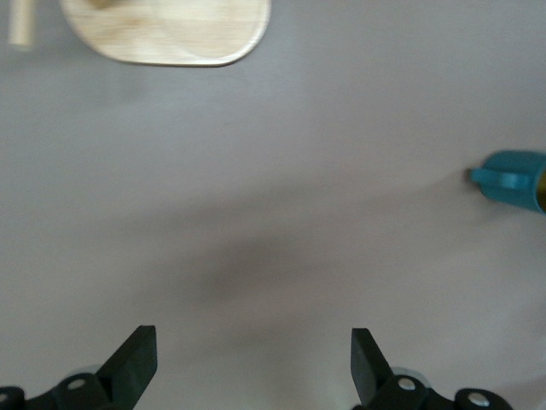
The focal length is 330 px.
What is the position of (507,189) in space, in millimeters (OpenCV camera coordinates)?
(302, -25, 427)

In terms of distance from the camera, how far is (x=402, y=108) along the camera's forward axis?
43.6 cm

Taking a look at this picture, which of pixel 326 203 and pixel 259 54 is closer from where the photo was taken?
pixel 259 54

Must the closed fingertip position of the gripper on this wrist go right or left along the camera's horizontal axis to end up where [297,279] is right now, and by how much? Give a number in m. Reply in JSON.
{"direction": "right", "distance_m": 0.041}

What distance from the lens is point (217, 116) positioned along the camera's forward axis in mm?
402

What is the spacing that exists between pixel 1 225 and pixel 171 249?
0.198 m

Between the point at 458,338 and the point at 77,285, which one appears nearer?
the point at 77,285

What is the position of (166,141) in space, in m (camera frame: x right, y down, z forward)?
(-0.132, -0.081, 0.399)

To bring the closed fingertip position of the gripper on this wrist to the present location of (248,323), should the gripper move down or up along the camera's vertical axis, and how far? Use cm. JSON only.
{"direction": "down", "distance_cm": 10.1}

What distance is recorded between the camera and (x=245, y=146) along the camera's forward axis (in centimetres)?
41.5

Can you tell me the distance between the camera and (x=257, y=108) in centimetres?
40.7

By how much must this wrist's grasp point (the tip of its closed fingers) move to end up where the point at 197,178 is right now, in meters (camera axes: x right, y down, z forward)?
(-0.088, -0.100, 0.250)

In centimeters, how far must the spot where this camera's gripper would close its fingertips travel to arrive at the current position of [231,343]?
34.2

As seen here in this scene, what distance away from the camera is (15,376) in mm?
435

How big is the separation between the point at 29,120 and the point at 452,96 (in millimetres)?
525

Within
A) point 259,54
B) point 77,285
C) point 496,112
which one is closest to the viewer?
point 259,54

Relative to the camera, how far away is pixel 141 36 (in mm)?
364

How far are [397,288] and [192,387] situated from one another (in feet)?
1.110

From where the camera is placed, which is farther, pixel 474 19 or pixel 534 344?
pixel 534 344

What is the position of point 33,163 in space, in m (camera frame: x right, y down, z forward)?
(-0.282, -0.052, 0.382)

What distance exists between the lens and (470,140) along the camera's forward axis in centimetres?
46.2

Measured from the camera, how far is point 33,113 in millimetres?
370

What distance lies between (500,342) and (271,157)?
0.501 meters

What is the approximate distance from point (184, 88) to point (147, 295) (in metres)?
0.270

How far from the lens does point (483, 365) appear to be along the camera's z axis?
56.0 cm

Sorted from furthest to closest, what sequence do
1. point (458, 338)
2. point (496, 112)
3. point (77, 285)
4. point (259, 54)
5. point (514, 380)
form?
point (514, 380) > point (458, 338) > point (496, 112) > point (77, 285) > point (259, 54)

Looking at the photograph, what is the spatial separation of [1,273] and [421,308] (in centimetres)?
58.1
